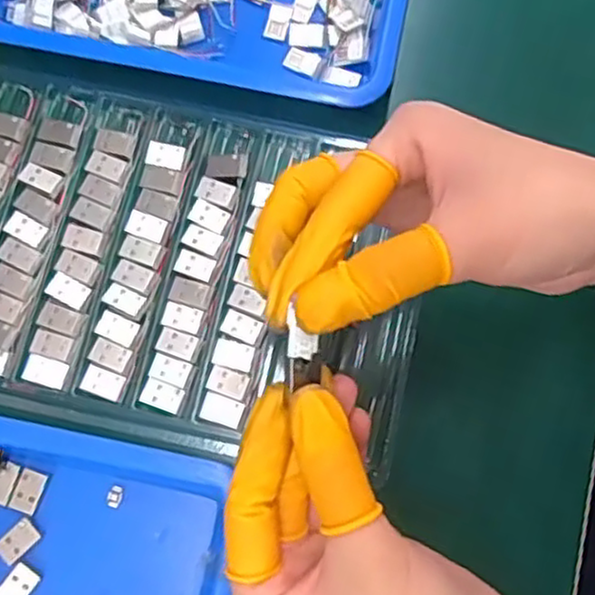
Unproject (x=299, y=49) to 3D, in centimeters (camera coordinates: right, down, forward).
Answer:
(0.1, -13.0, 37.1)

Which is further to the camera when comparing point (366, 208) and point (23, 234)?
point (23, 234)

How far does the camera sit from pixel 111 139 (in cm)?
35.8

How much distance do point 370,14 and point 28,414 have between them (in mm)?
263

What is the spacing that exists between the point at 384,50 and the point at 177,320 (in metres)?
0.168

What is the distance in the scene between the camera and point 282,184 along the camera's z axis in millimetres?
255

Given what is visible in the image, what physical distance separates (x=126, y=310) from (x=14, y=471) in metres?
0.086

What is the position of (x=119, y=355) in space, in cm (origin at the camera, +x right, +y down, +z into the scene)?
(-8.2, 2.7, 33.5)

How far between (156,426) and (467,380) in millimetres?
146

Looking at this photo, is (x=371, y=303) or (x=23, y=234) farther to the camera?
(x=23, y=234)

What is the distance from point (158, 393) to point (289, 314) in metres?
0.128

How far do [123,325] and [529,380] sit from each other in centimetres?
19.2

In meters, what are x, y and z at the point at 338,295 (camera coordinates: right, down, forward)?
(0.012, -0.001, 0.217)

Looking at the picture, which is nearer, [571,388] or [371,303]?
[371,303]

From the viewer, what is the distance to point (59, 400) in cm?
33.4

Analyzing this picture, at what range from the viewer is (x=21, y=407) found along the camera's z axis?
0.338 m

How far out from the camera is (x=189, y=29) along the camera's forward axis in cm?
37.2

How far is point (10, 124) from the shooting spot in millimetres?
362

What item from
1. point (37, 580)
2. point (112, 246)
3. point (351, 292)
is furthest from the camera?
point (112, 246)

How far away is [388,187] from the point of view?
0.235m

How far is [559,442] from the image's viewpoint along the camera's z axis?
1.079 feet

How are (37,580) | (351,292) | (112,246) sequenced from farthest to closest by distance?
1. (112,246)
2. (37,580)
3. (351,292)

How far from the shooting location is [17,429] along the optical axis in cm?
31.0
